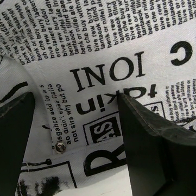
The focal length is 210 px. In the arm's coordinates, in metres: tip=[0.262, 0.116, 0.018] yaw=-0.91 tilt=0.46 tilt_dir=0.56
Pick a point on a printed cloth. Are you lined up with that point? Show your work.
Printed cloth: at (130, 23)
Going straight down, the gripper lands at: (75, 98)
Gap right in the image ≈ 0.033 m
Gap up in the image ≈ 0.053 m
Image right, in the arm's axes = (cos(yaw), sin(yaw)) = (cos(-0.91), sin(-0.91)) = (0.614, -0.790)
Image up, in the arm's axes = (-sin(yaw), cos(yaw)) = (0.790, 0.614)
Move = gap right × image right + gap up × image up = 0.033 × (0.614, -0.790) + 0.053 × (0.790, 0.614) = (0.062, 0.006) m
Goal = tip + move = (0.262, 0.116) + (0.062, 0.006) = (0.324, 0.122) m
Length of the move = √(0.062² + 0.006²) = 0.062 m
Lined up (within 0.02 m)? 0.062 ≥ 0.02, so no
